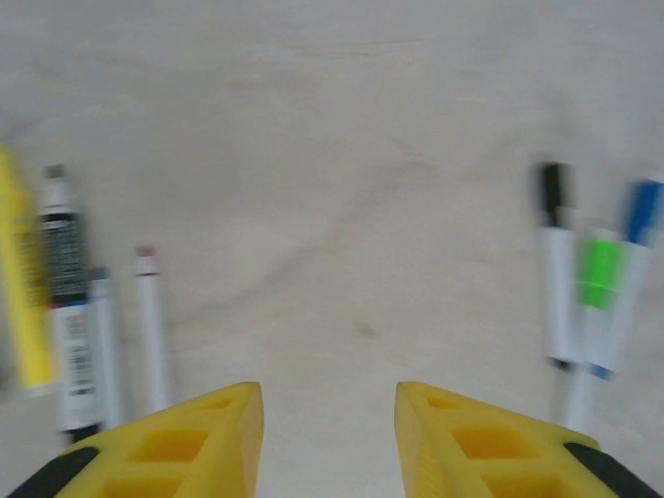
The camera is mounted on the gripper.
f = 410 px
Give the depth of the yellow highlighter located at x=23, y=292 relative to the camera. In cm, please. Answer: 18.6
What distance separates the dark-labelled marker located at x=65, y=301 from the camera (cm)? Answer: 18.6
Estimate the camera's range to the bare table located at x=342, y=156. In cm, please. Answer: 21.6
